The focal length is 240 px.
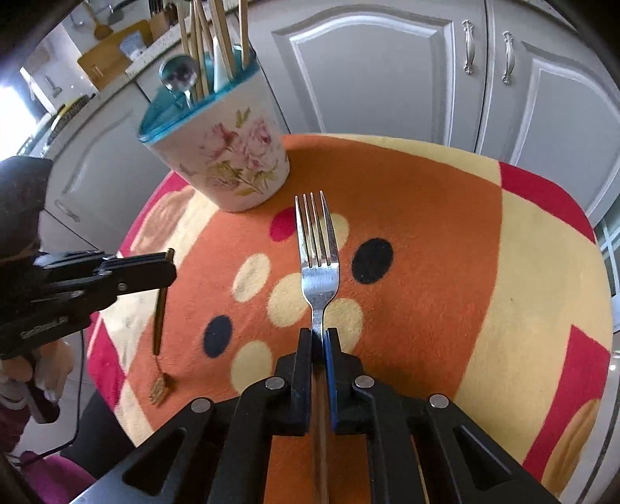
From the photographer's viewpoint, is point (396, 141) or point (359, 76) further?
point (359, 76)

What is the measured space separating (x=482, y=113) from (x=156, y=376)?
1.966 ft

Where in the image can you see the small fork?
(159,349)

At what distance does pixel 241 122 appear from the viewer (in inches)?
5.44

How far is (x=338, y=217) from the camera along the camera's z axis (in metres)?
0.182

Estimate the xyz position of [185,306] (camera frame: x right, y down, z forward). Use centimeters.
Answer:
(-11.0, 2.8, 18.8)

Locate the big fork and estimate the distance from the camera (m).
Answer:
(316, 248), 0.139 m

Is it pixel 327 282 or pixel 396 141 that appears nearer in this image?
pixel 327 282

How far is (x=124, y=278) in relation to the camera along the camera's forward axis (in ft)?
0.318

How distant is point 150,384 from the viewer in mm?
164

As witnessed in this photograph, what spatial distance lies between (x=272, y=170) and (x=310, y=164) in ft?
0.147

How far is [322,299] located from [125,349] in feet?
0.735

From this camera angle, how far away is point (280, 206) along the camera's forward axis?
8.05 inches

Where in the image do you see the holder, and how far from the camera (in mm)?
[229,163], 160 mm

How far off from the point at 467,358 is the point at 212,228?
236mm

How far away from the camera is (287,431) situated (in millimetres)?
65

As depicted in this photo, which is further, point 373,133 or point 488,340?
point 373,133

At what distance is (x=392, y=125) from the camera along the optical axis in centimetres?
40.1

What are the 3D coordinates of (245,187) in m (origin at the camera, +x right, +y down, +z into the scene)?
(-0.056, -0.073, 0.188)

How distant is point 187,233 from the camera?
230 mm
